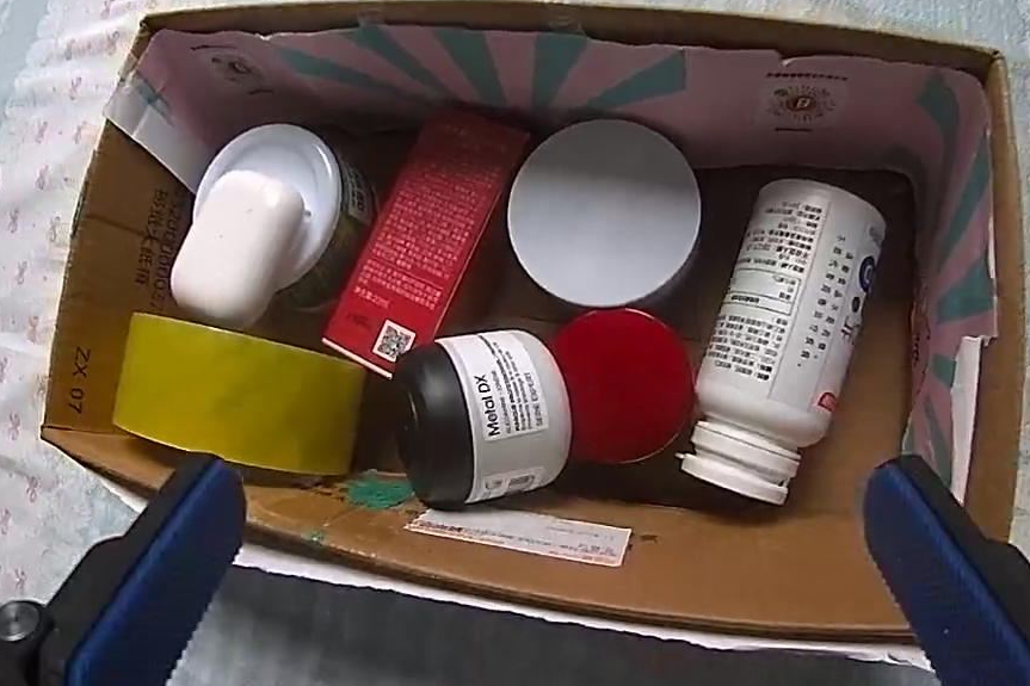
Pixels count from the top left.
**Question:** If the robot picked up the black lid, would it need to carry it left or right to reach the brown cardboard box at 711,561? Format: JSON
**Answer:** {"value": "right"}

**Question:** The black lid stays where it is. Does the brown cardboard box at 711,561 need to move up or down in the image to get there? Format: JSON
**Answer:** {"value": "up"}

